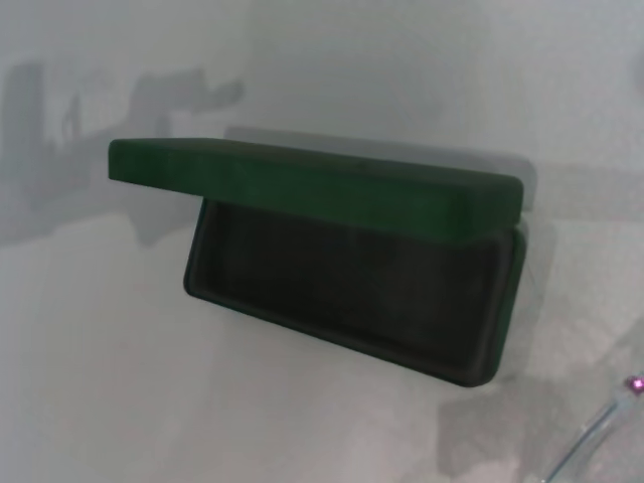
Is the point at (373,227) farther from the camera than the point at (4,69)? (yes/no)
no
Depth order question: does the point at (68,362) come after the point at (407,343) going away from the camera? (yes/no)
yes
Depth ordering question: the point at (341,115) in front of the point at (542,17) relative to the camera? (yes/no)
no
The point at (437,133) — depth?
Close to 26.0 centimeters.
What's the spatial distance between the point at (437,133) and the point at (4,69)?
I get 34.8 centimeters.
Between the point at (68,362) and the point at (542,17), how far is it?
It comes to 30.7 centimeters.
